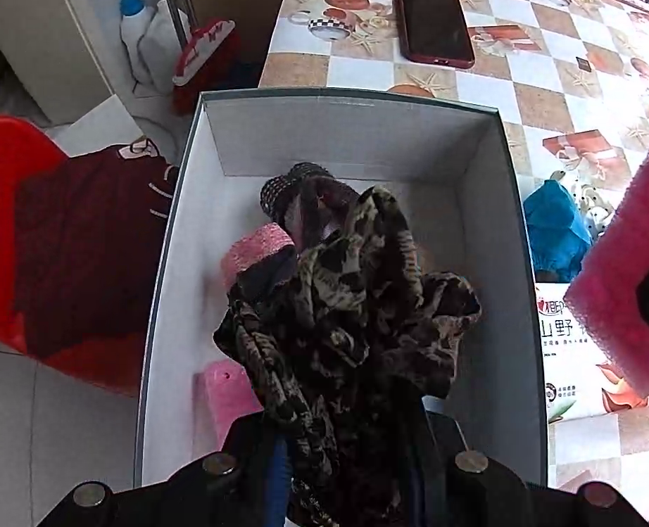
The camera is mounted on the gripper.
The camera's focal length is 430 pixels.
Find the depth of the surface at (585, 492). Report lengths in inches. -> Approximately 2.4 inches.
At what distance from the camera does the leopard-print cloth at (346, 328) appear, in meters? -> Maybe 0.088 meters.
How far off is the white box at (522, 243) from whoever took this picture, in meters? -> Approximately 0.231 meters.
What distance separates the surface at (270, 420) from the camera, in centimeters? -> It's about 9.0 centimeters away.
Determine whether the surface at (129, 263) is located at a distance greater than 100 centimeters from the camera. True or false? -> False.
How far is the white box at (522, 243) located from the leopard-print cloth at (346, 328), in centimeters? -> About 18.2 centimeters apart.
